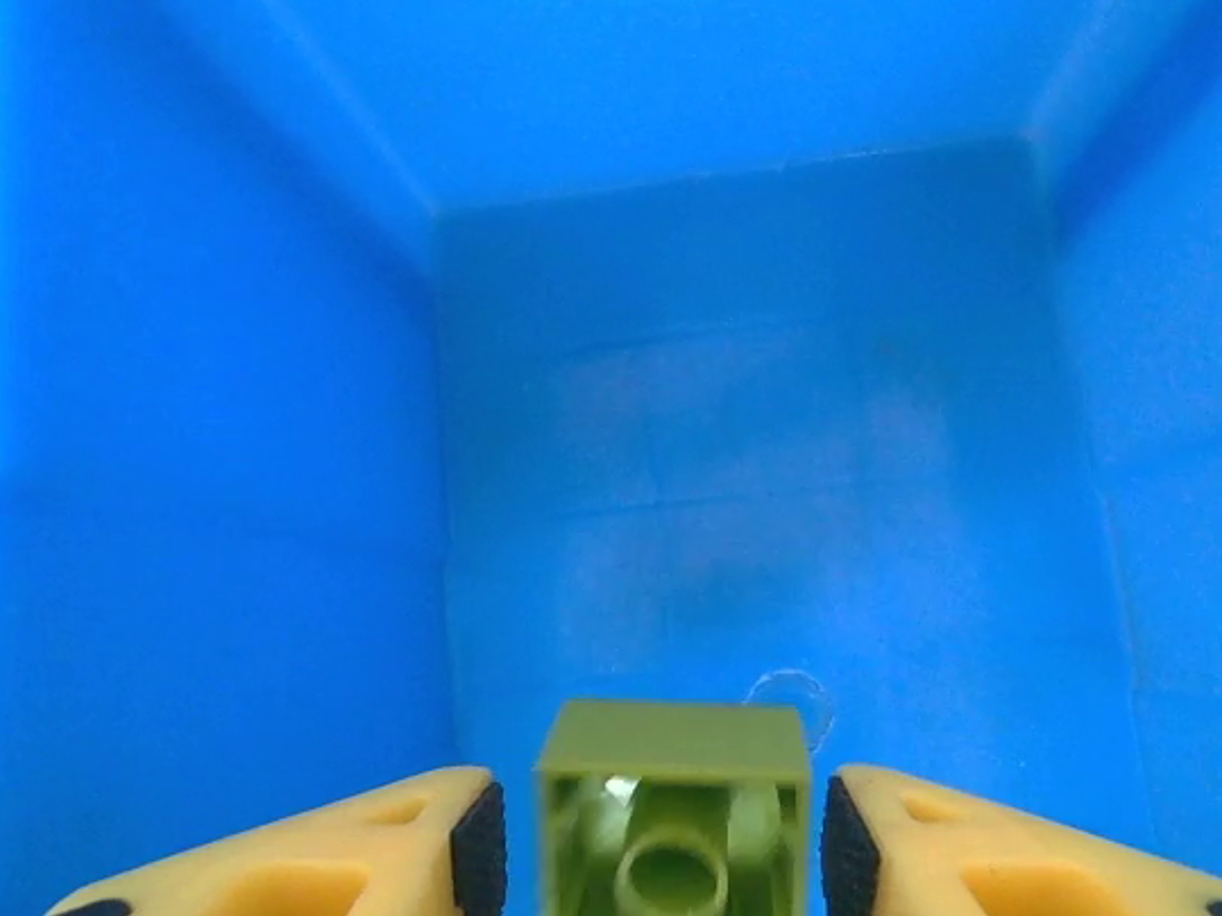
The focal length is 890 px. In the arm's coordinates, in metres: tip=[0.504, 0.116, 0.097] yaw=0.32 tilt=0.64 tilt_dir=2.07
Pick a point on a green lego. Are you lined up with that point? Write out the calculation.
Green lego: pixel (674, 803)
Going straight down, the gripper lands at: (667, 799)
Error right in the image ≈ 0.001 m
Error up in the image ≈ -0.001 m
Image right, in the arm's axes = (cos(yaw), sin(yaw)) = (cos(0.32), sin(0.32)) = (0.949, 0.315)
Image up, in the arm's axes = (-sin(yaw), cos(yaw)) = (-0.315, 0.949)
Move = error right · image right + error up · image up = 0.001 · (0.949, 0.315) + (-0.001) · (-0.315, 0.949) = (0.001, -0.001) m
Target = tip + move = (0.504, 0.116) + (0.001, -0.001) = (0.505, 0.115) m
Length of the move = √(0.001² + (-0.001)²) = 0.001 m
Lined up (within 0.02 m)? 0.001 < 0.02, so yes
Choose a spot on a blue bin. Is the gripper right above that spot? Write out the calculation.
Blue bin: pixel (456, 334)
Going straight down, the gripper lands at: (667, 799)
Error right in the image ≈ -0.052 m
Error up in the image ≈ 0.078 m
Image right, in the arm's axes = (cos(yaw), sin(yaw)) = (cos(0.32), sin(0.32)) = (0.949, 0.315)
Image up, in the arm's axes = (-sin(yaw), cos(yaw)) = (-0.315, 0.949)
Move = error right · image right + error up · image up = -0.052 · (0.949, 0.315) + 0.078 · (-0.315, 0.949) = (-0.074, 0.058) m
Target = tip + move = (0.504, 0.116) + (-0.074, 0.058) = (0.430, 0.174) m
Length of the move = √((-0.074)² + 0.058²) = 0.094 m
Lined up (within 0.02 m)? 0.094 ≥ 0.02, so no
